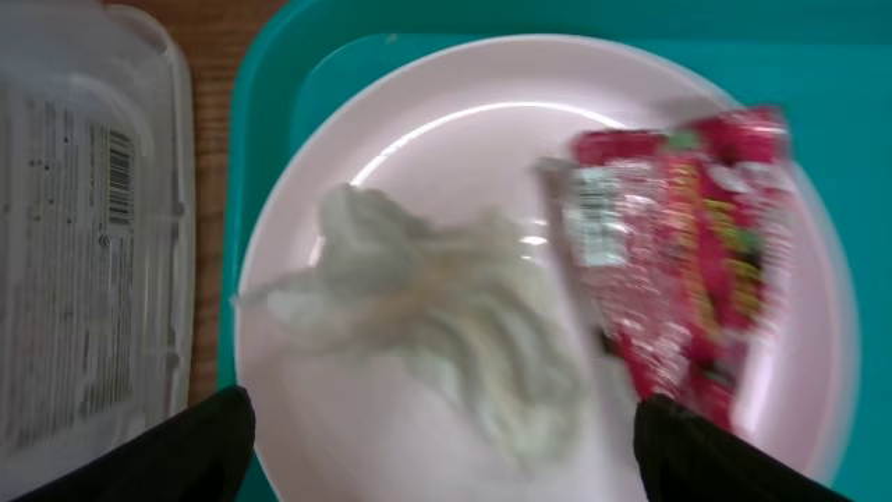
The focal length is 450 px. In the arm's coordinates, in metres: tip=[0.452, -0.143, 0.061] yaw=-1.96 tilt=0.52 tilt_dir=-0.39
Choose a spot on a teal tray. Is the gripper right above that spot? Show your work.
Teal tray: at (795, 53)
Where the gripper would land: (444, 360)
Offset right in the picture ≈ 0.128 m
Offset up in the picture ≈ 0.113 m
Picture right, in the arm's axes = (cos(yaw), sin(yaw)) = (cos(-1.96), sin(-1.96)) = (-0.379, -0.925)
Picture up, in the arm's axes = (-sin(yaw), cos(yaw)) = (0.925, -0.379)
Move = offset right × picture right + offset up × picture up = 0.128 × (-0.379, -0.925) + 0.113 × (0.925, -0.379) = (0.056, -0.161) m
Target = tip + move = (0.452, -0.143) + (0.056, -0.161) = (0.508, -0.304) m
Distance to move = √(0.056² + (-0.161)²) = 0.170 m
Lined up (within 0.02 m)? 0.170 ≥ 0.02, so no
